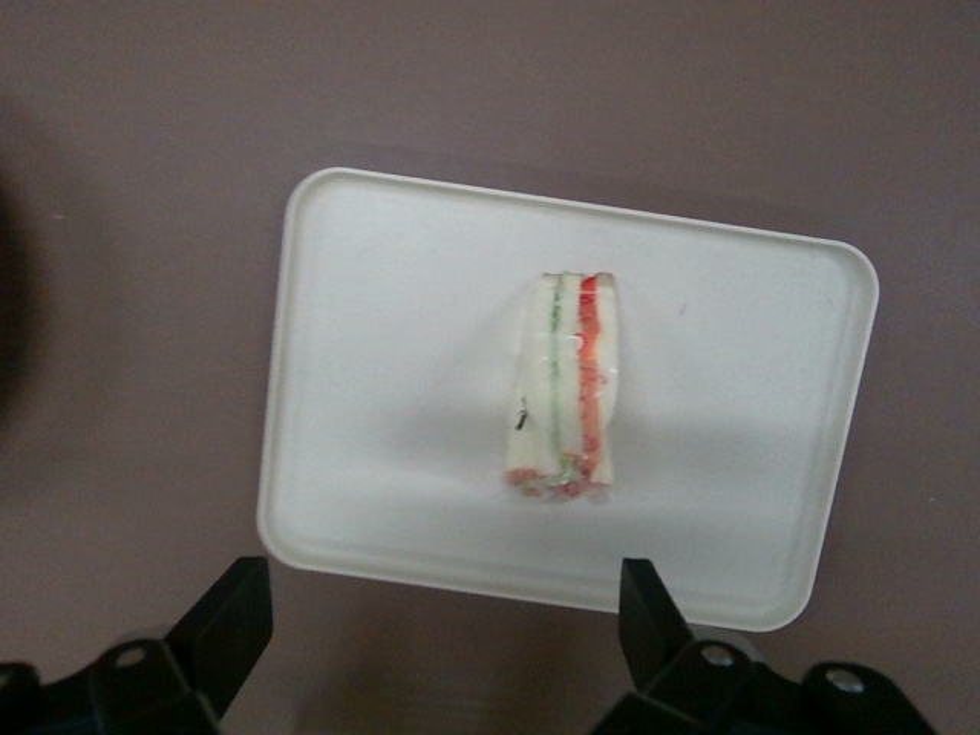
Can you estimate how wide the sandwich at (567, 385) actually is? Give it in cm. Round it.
7cm
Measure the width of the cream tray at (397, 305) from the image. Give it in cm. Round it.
27cm
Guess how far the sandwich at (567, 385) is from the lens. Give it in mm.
391mm
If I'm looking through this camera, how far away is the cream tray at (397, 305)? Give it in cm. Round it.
38cm
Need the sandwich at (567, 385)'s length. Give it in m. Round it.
0.15m
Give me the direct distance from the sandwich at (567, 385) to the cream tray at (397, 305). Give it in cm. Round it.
12cm
